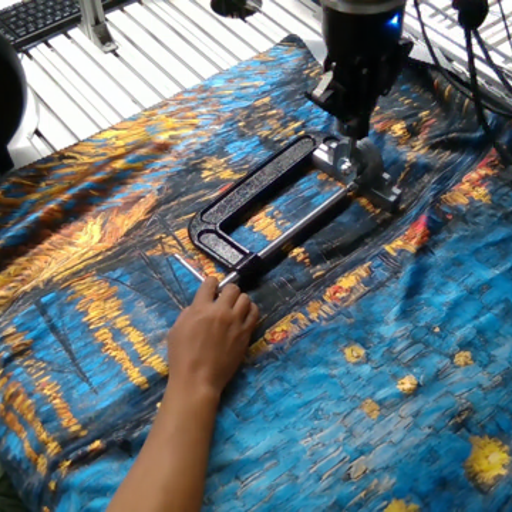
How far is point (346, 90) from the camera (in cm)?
65.1
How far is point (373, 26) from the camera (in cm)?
56.7
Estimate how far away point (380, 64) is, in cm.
63.1
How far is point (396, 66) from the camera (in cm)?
66.4
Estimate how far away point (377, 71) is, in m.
0.640
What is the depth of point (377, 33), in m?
0.574
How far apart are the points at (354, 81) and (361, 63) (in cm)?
2.2
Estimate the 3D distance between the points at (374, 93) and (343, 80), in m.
0.056
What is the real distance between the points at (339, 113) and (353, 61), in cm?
5.3
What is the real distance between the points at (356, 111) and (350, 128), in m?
0.026
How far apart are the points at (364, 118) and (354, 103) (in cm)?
4.1
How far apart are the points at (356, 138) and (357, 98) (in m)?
0.061
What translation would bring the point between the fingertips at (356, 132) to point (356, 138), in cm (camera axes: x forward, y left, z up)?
-1.3, 0.1, -0.9
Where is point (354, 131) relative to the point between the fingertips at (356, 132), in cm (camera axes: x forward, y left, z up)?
-1.9, 0.3, -0.2
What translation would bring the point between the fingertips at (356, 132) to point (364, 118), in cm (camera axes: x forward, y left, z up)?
-1.9, -0.7, 1.1
